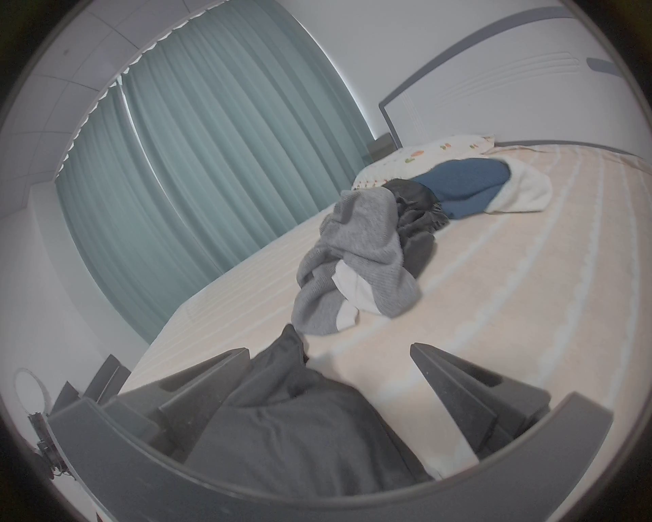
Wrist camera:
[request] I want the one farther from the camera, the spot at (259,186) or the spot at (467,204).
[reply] The spot at (259,186)
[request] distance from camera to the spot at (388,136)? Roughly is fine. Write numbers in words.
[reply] One hundred four centimetres
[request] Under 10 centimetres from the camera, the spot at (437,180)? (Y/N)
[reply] N
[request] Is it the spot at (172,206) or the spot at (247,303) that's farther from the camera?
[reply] The spot at (172,206)
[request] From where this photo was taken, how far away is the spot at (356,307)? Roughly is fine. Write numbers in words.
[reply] Twenty-two centimetres
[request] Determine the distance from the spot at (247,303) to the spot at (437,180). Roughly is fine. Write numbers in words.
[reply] Fifty-two centimetres
